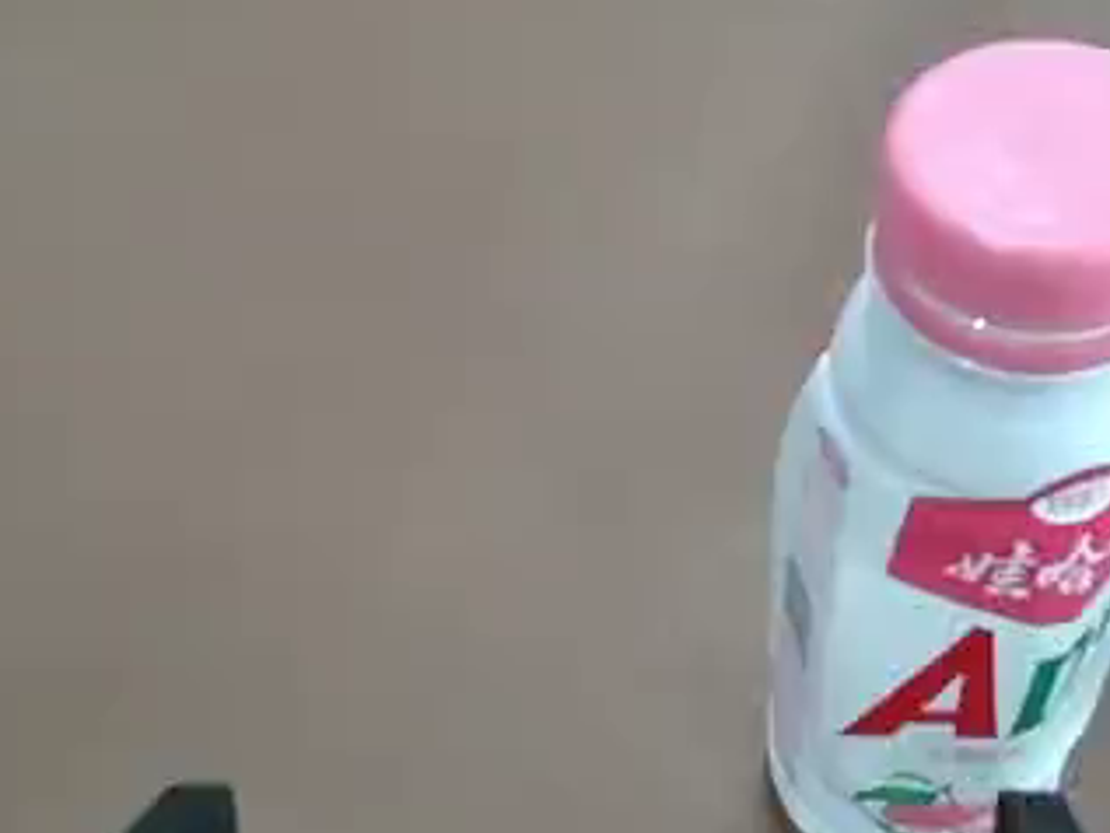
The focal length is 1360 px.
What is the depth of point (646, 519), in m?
0.365
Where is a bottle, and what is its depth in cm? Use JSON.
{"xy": [968, 607], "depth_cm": 20.2}
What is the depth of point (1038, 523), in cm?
18.6
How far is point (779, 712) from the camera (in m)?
0.287
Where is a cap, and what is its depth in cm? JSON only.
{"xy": [1041, 187], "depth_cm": 15.9}
